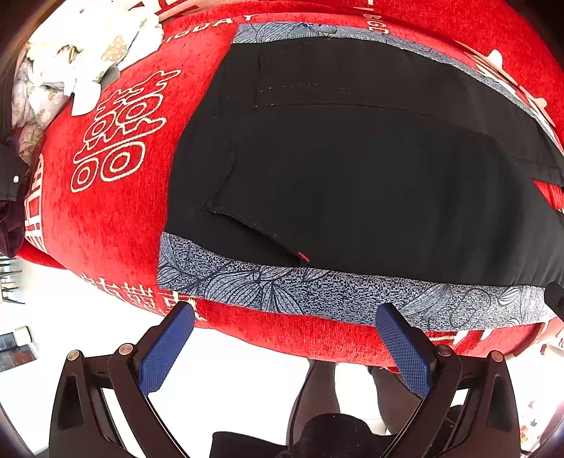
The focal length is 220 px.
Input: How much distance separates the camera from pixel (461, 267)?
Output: I'd estimate 5.2 in.
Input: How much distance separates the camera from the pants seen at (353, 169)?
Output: I'd estimate 6.0 in.
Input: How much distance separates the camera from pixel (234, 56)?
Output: I'd estimate 7.9 in.
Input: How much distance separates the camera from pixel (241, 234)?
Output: I'd estimate 6.3 in.
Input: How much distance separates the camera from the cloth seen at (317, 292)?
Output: I'd estimate 5.8 in.
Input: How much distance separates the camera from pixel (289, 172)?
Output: I'd estimate 6.3 in.
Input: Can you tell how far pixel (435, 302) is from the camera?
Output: 5.4 in from the camera.
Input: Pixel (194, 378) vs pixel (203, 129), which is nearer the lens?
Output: Pixel (203, 129) is nearer the lens.
